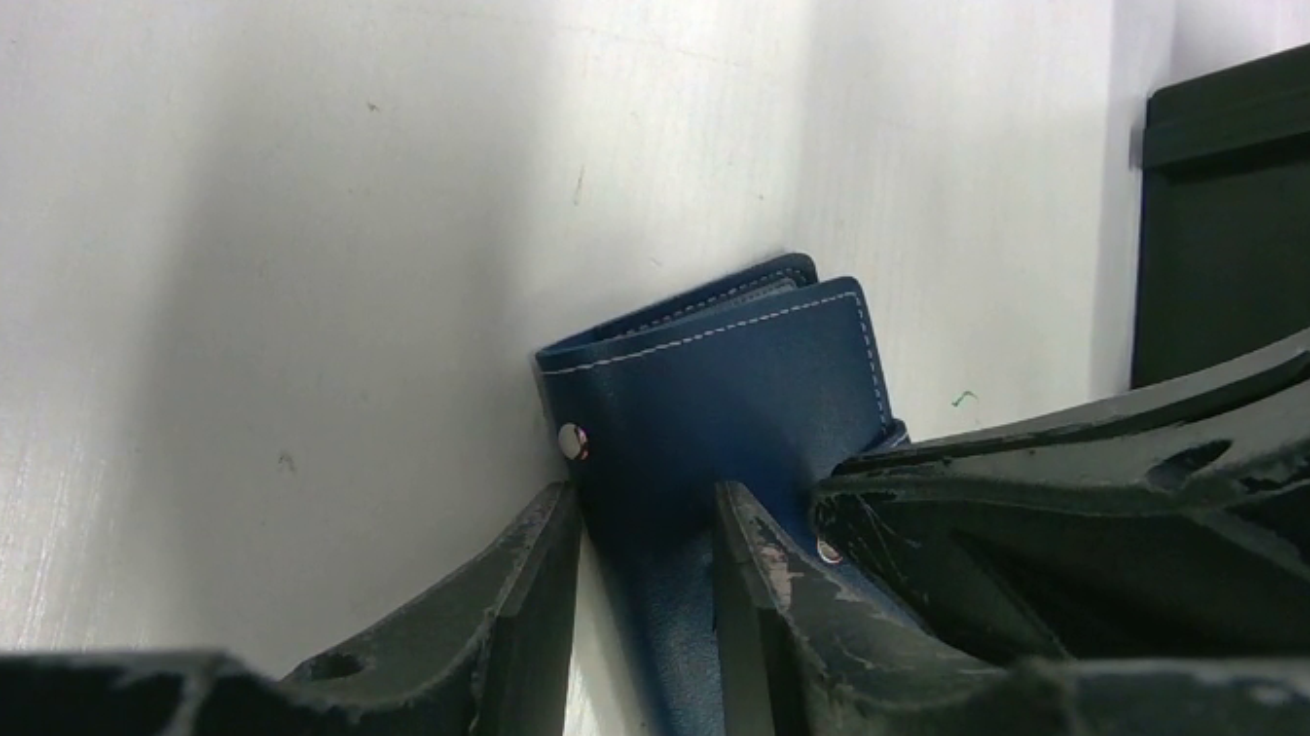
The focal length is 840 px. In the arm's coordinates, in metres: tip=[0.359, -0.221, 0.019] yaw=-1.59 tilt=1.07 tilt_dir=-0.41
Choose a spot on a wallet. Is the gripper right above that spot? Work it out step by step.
Wallet: pixel (723, 388)
Going straight down, the gripper lands at: (642, 500)
Gap right in the image ≈ 0.015 m
Gap up in the image ≈ 0.019 m
Image right, in the arm's axes = (cos(yaw), sin(yaw)) = (cos(-1.59), sin(-1.59)) = (-0.019, -1.000)
Image up, in the arm's axes = (-sin(yaw), cos(yaw)) = (1.000, -0.019)
Move = gap right · image right + gap up · image up = 0.015 · (-0.019, -1.000) + 0.019 · (1.000, -0.019) = (0.019, -0.015) m
Target = tip + move = (0.359, -0.221) + (0.019, -0.015) = (0.378, -0.236) m
Distance to move = √(0.019² + (-0.015)²) = 0.024 m
Lined up (within 0.02 m)? 0.024 ≥ 0.02, so no
